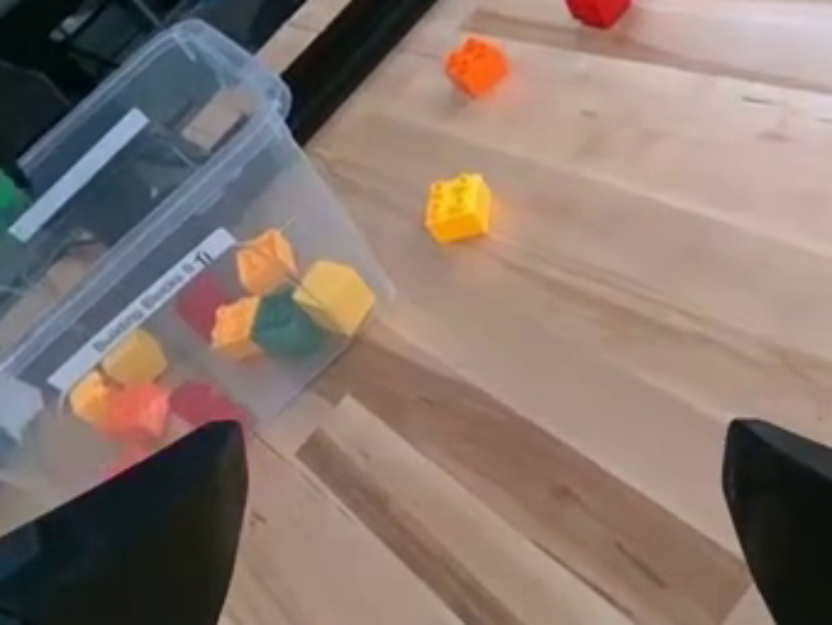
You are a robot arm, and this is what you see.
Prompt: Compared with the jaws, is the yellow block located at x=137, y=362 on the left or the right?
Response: left

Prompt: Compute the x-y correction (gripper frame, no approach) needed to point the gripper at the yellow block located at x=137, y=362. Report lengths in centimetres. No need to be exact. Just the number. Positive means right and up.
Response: (-15, -10)

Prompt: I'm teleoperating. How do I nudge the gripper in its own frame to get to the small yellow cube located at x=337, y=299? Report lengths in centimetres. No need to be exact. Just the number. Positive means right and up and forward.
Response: (-6, -9, 32)

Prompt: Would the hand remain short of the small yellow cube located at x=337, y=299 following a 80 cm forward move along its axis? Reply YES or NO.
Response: NO

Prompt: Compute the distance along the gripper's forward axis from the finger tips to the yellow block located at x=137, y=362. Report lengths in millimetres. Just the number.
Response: 255

